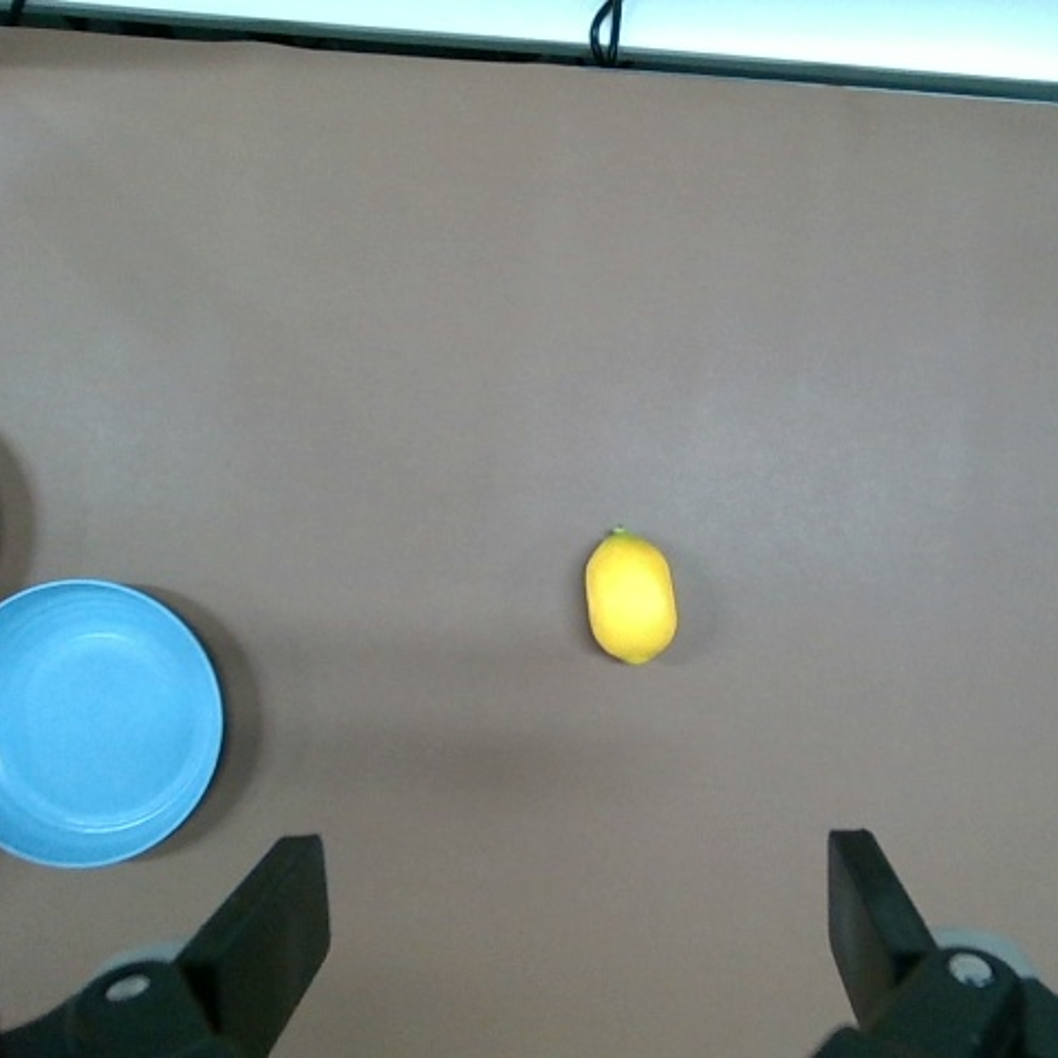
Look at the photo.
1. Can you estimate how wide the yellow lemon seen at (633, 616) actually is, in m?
around 0.057 metres
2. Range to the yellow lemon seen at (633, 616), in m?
around 0.550 metres
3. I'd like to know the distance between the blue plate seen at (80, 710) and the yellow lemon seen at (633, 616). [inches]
around 15.8 inches
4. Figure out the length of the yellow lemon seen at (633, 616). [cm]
around 8.4 centimetres
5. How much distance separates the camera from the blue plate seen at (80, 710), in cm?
around 59.8 centimetres
